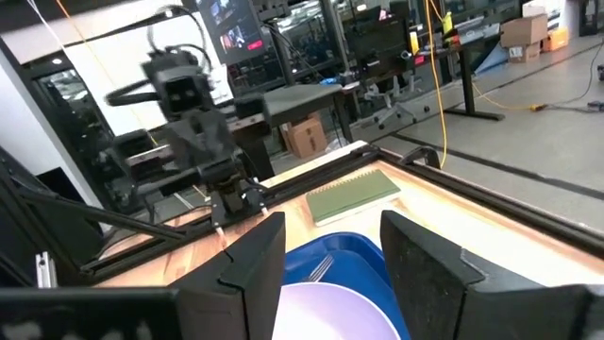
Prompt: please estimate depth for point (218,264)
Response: 0.066 m

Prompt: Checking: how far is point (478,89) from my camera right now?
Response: 3.576 m

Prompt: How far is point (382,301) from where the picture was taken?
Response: 0.381 m

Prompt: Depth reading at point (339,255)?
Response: 0.476 m

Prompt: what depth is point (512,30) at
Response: 3.962 m

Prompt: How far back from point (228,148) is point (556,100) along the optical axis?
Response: 2.255 m

